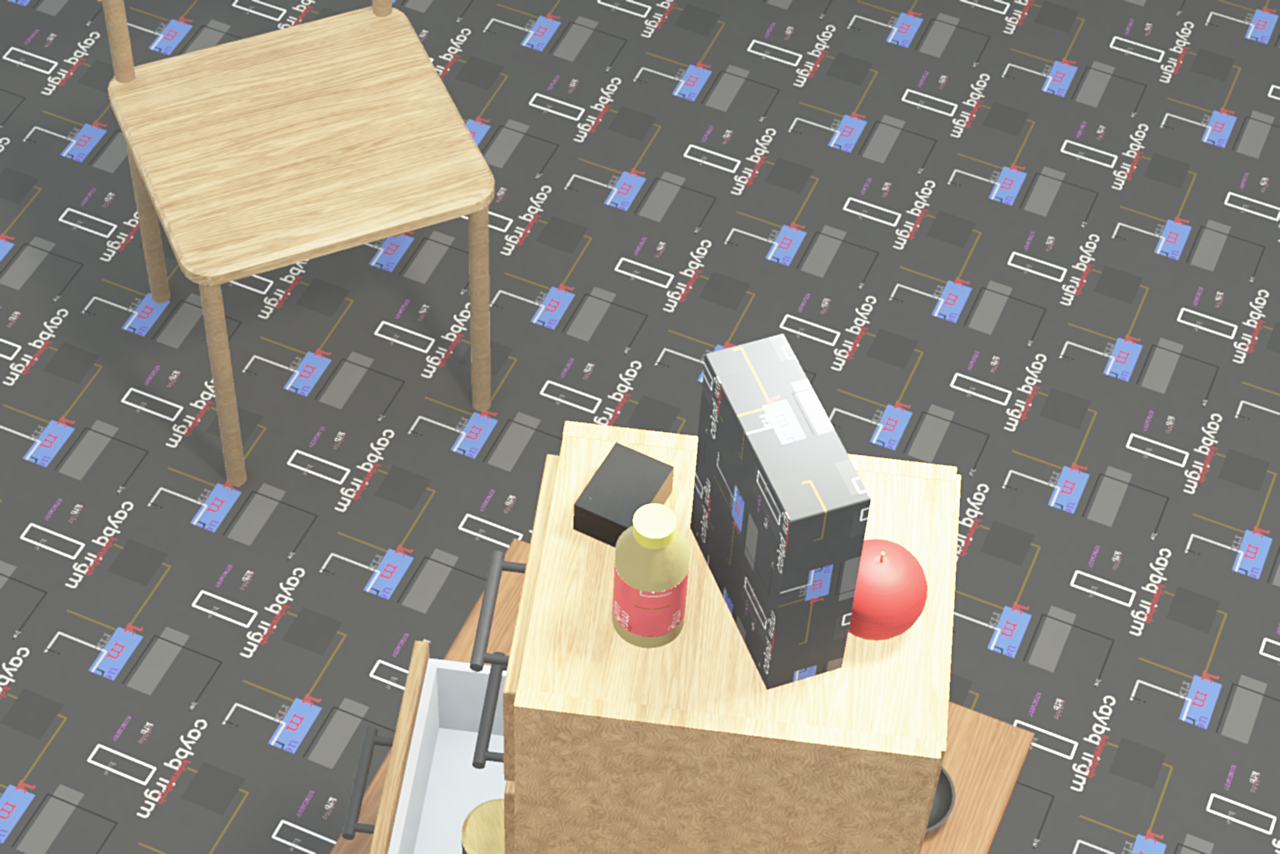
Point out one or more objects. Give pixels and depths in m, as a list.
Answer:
- bottle (650,579): 1.812 m

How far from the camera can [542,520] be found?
1968 mm

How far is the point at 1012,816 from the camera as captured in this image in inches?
134.32

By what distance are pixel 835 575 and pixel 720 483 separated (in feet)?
0.387

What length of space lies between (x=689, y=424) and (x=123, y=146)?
106.1 cm

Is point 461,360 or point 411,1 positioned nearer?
point 461,360

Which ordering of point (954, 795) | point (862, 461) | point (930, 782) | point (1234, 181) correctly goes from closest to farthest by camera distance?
point (930, 782) → point (862, 461) → point (954, 795) → point (1234, 181)

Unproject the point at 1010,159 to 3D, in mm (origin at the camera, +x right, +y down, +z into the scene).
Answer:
(606, -437, 4190)

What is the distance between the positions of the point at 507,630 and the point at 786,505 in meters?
0.919

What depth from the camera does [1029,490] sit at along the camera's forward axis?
3759 millimetres

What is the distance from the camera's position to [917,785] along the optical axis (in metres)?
1.859

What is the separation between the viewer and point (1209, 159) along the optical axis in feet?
13.802

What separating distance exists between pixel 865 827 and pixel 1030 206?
235.2 centimetres

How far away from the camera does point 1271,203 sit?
414.9 centimetres

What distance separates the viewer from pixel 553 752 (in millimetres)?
1885

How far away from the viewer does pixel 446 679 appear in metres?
2.259

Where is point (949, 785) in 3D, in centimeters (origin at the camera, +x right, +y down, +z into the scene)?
(29.8, 34.5, 246.5)

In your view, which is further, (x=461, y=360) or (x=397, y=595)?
(x=461, y=360)
